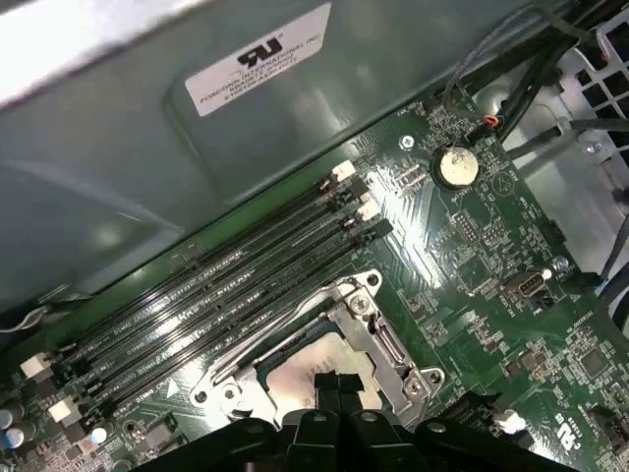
The distance between the lens and pixel column 624, row 331 is 21.6 cm.
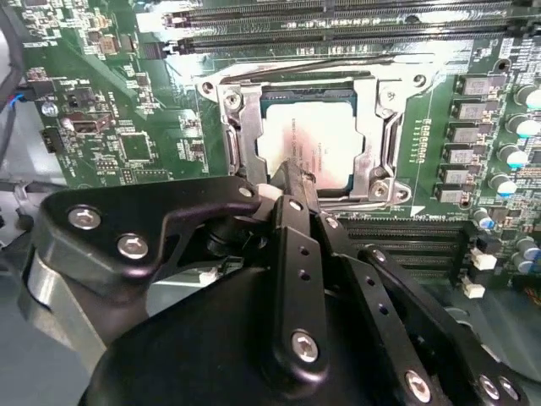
The distance between the lens and pixel column 175, row 28 is 13.9 cm.
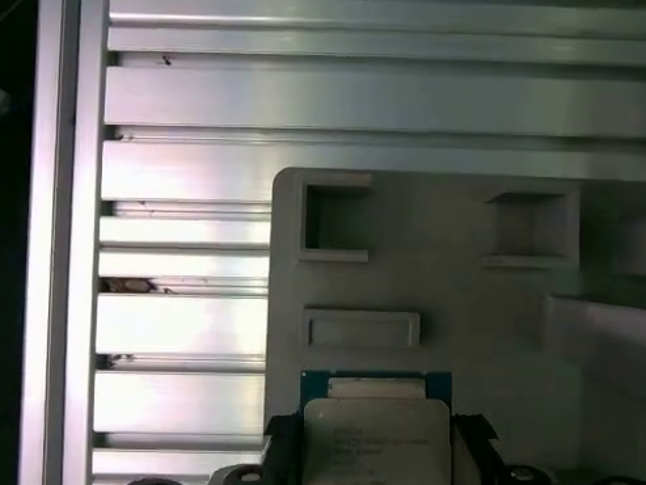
The distance between the lens and pixel column 256, row 324 is 26.9 cm.
